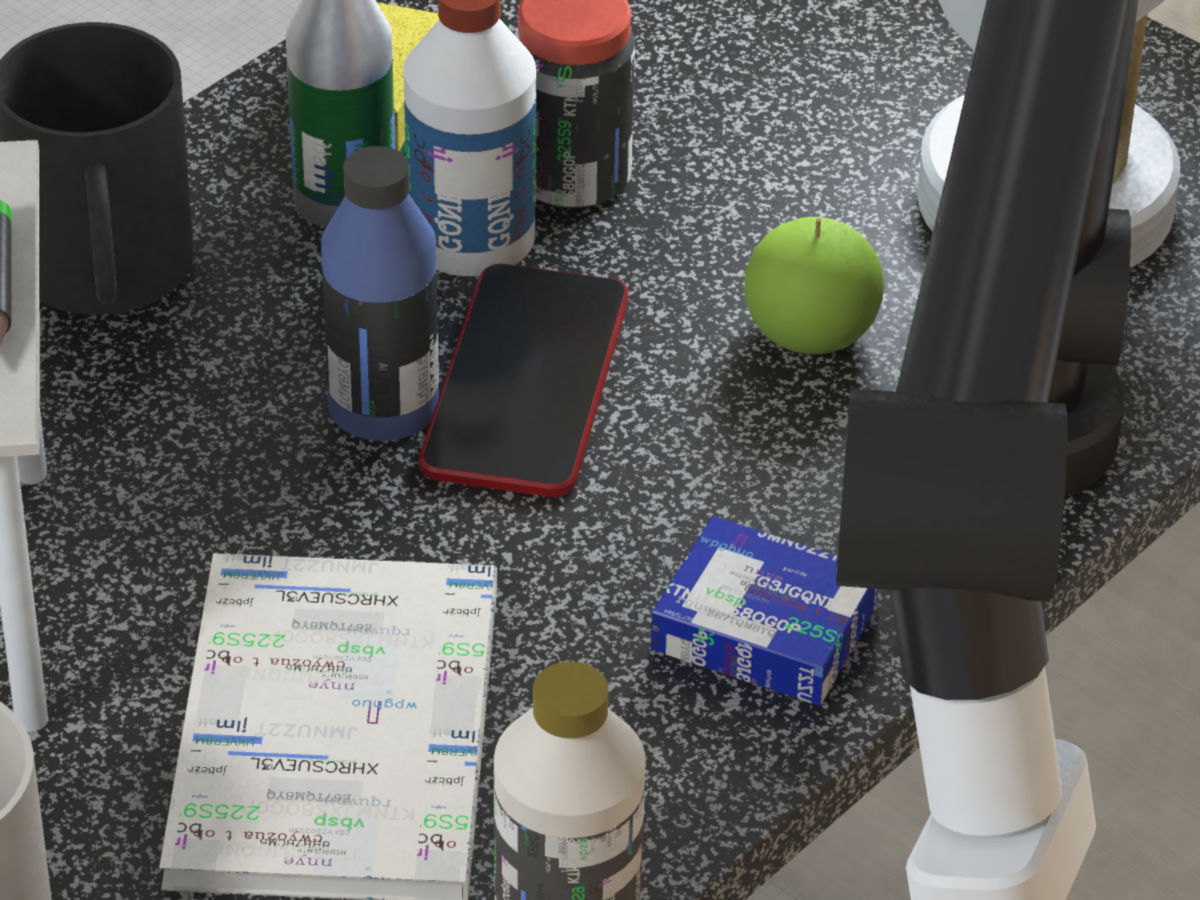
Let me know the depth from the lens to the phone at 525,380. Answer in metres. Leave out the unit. 1.85
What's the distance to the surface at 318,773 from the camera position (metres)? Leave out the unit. 1.66
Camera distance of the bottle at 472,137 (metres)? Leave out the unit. 1.86
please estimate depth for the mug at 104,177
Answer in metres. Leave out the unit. 1.82
